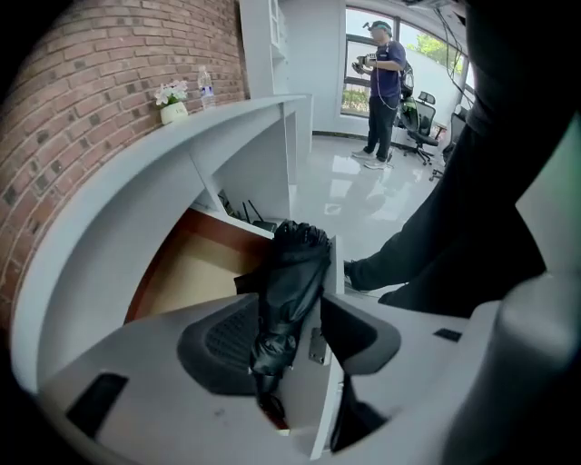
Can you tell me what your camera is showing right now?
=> My gripper is over an open drawer with a folded black umbrella, in a bright room with a brick wall and a person standing near the windows.
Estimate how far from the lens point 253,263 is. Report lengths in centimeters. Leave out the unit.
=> 23.3
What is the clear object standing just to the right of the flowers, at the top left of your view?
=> A plastic bottle
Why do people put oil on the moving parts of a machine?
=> Oil reduces friction, so the parts move smoothly and wear out more slowly.
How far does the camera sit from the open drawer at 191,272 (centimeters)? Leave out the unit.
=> 19.5
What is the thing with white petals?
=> Flowers in a small pot
